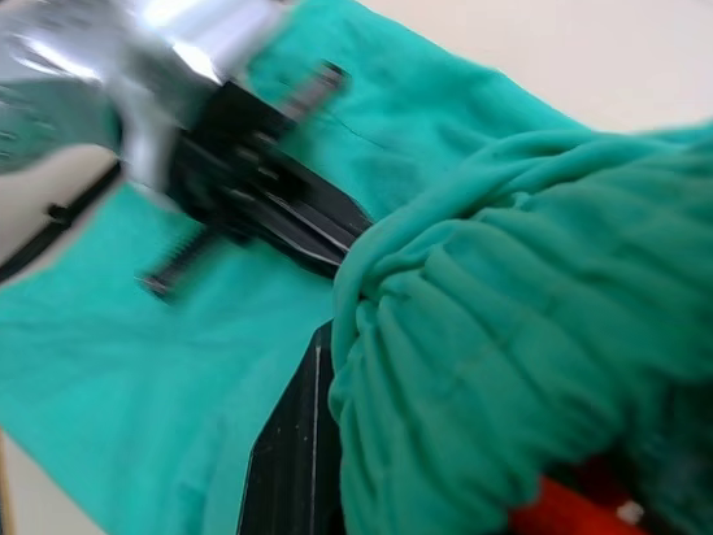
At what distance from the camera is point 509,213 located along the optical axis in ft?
0.21

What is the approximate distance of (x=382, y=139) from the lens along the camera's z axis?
0.729 feet

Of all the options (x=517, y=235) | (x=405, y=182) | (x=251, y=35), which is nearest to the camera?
(x=517, y=235)

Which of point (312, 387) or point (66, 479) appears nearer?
point (312, 387)

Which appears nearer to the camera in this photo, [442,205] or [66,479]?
[442,205]

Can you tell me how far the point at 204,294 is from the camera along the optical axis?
19.8 centimetres

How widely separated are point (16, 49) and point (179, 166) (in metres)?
0.09

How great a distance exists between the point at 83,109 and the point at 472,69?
0.16m

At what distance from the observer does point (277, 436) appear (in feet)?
0.23

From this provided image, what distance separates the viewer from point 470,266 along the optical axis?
0.06m

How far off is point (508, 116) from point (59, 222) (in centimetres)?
23.5

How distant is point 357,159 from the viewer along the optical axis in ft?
0.72

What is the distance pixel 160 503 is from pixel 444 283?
137mm

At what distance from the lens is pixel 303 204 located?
0.586ft

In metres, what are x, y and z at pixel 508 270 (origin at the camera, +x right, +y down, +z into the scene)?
(0.018, 0.000, 0.061)

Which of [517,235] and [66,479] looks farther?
[66,479]

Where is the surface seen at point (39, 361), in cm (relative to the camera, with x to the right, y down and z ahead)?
(-12.8, 3.8, 20.0)

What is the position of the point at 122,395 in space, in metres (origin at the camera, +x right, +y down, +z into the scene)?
(-0.086, 0.047, 0.184)

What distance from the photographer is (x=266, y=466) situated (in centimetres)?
6.7

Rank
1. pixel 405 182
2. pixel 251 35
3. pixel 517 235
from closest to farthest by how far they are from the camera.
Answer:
1. pixel 517 235
2. pixel 251 35
3. pixel 405 182

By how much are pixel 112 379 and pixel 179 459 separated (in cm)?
4.9

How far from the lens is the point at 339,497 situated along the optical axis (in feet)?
0.20

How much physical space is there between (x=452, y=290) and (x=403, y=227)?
0.02 metres
